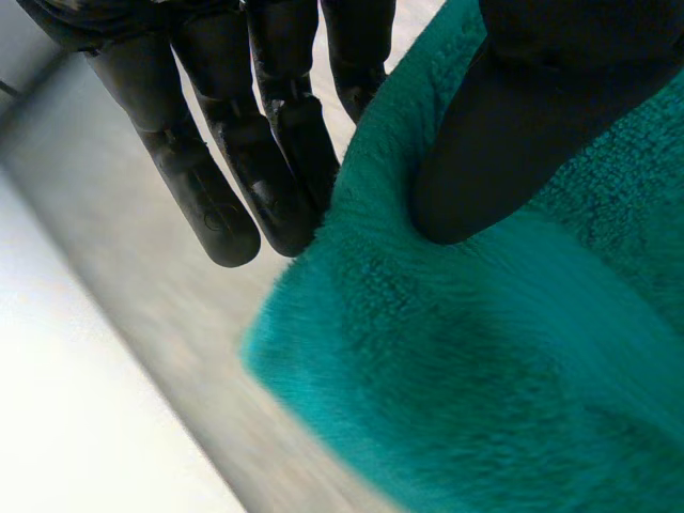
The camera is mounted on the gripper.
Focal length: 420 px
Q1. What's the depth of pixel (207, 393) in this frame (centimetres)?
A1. around 66.0 cm

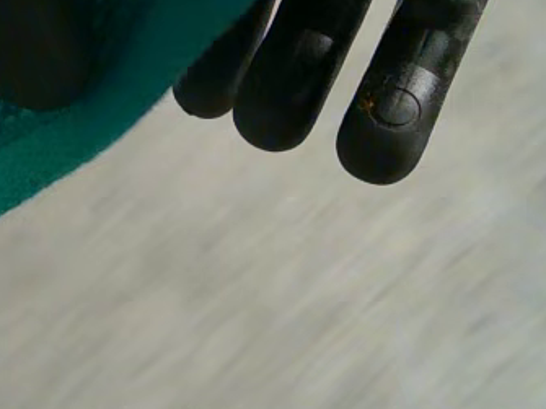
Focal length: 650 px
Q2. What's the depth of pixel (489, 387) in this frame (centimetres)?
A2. around 65.3 cm

